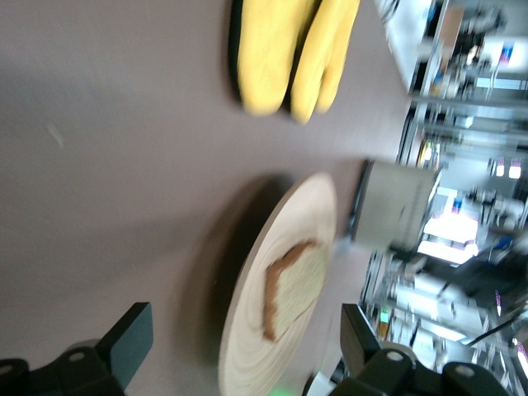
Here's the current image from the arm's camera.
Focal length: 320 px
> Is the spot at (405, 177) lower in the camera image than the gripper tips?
no
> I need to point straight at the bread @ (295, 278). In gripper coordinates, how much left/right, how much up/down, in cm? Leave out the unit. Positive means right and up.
[5.0, -6.8]
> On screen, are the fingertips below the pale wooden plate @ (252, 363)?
no
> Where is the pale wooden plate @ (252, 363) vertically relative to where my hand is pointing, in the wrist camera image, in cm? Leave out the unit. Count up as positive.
-16.1
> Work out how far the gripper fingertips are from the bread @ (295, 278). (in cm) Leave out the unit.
28.6
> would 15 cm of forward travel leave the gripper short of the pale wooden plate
yes
